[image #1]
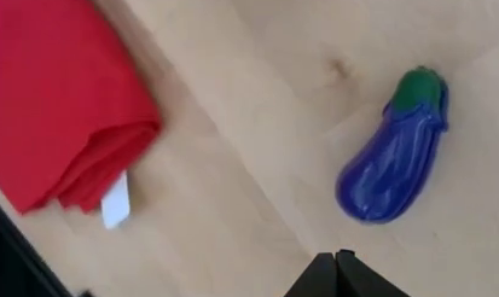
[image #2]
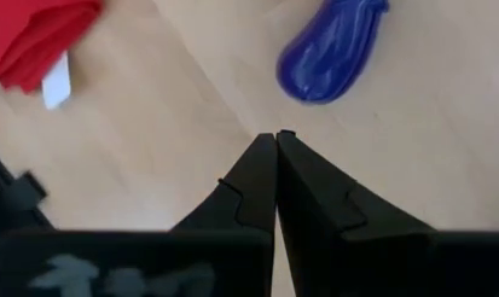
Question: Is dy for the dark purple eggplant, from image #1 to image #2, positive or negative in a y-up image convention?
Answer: positive

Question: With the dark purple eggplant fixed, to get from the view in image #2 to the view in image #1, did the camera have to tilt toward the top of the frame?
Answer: yes

